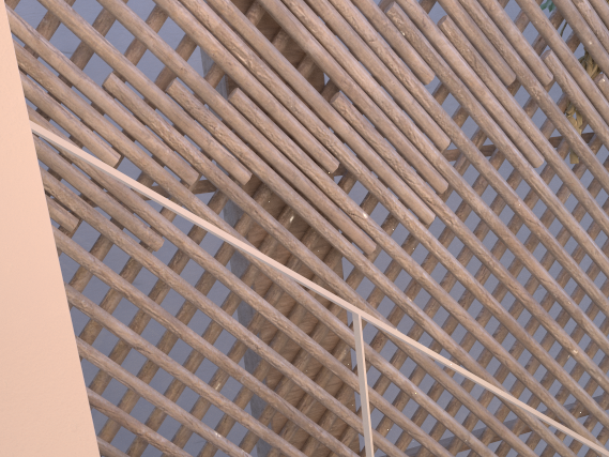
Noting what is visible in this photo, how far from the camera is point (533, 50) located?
2.42 m

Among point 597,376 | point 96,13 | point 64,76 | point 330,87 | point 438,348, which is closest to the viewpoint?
point 64,76

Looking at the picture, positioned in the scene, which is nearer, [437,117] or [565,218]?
[437,117]

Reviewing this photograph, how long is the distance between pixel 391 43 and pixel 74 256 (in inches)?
34.8

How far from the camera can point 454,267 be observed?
2326 mm

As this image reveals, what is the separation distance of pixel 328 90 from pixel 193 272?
1.54 m

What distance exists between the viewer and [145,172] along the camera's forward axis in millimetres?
1983

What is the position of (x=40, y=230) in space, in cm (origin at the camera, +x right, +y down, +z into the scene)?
(-15, 0, 52)

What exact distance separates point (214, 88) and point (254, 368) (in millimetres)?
624

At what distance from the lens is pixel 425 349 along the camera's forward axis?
159 cm

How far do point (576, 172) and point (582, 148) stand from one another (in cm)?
10

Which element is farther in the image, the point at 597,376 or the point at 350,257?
the point at 597,376

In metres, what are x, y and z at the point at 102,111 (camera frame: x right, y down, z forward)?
(-0.42, -0.22, 1.99)

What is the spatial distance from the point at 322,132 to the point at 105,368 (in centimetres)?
73

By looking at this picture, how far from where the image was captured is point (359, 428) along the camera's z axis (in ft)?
7.25

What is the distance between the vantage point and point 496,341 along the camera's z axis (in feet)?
7.87

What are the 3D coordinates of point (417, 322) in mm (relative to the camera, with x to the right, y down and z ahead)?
(290, 236, 2292)

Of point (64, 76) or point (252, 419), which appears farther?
point (252, 419)

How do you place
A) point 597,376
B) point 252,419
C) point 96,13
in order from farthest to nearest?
point 96,13 > point 597,376 > point 252,419

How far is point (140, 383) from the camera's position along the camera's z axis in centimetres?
196

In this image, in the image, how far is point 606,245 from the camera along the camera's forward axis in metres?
2.65

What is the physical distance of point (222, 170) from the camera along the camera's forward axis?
88.4 inches

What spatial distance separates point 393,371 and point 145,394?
25.7 inches
